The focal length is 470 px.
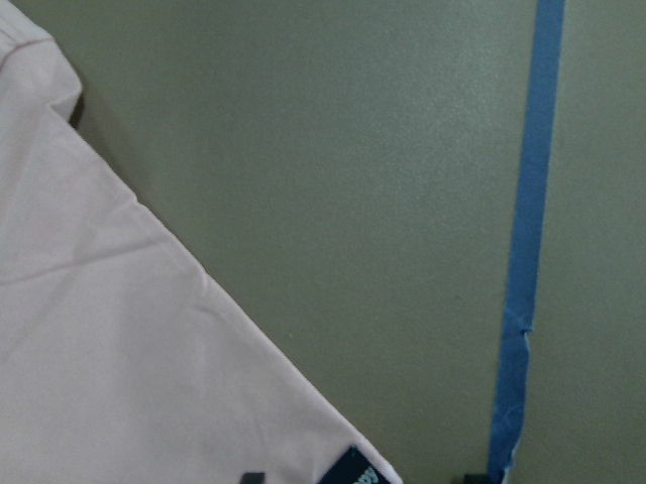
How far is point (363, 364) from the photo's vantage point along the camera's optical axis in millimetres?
157

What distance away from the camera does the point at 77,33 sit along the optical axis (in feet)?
0.60

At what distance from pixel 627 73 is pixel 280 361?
16.2cm

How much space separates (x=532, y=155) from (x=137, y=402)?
0.532 feet

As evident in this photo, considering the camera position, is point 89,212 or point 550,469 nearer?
point 550,469

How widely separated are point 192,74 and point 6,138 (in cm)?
7.5

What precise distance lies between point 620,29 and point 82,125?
0.20 metres

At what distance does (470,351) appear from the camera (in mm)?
156

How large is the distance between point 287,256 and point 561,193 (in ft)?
0.32

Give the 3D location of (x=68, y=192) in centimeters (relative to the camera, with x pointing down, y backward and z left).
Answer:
(-1.8, -17.1, 9.4)

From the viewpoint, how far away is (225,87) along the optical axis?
176 millimetres

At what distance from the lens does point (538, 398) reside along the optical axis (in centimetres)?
15.3

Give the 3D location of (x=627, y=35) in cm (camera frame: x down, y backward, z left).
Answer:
(-7.6, -17.1, -11.2)

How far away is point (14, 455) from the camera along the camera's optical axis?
158mm

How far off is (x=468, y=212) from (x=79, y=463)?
0.16 m

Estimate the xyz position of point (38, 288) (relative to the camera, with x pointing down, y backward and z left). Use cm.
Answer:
(1.7, -16.7, 10.2)

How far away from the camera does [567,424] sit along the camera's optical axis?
0.15 metres

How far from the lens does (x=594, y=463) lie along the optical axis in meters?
0.15

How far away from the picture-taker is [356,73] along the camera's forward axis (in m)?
0.17
